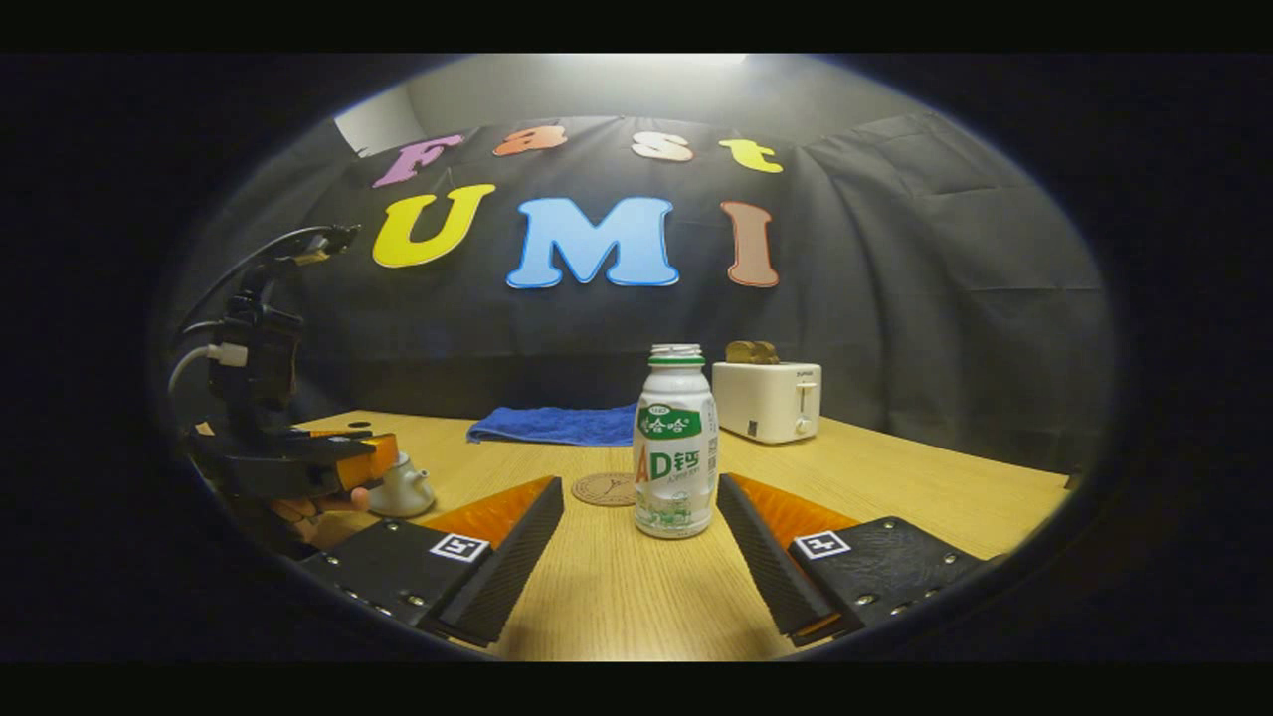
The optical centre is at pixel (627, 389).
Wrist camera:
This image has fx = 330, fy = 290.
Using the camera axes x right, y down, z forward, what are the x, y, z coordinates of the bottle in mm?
(28, 32, 217)

